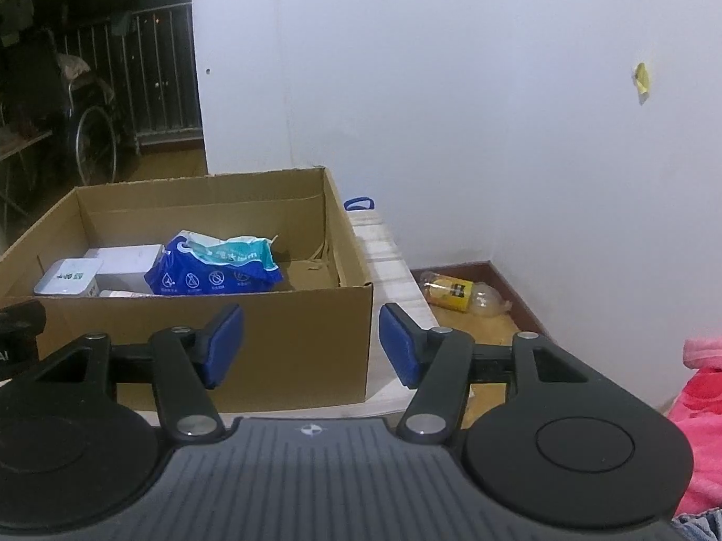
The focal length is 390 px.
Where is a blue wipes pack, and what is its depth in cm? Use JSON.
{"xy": [197, 263], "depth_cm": 35.7}
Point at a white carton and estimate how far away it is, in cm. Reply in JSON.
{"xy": [71, 276], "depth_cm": 31.2}
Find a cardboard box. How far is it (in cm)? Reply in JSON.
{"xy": [304, 351], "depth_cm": 23.6}
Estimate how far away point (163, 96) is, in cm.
224.0
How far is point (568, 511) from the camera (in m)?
0.032
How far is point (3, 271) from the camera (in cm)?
24.7
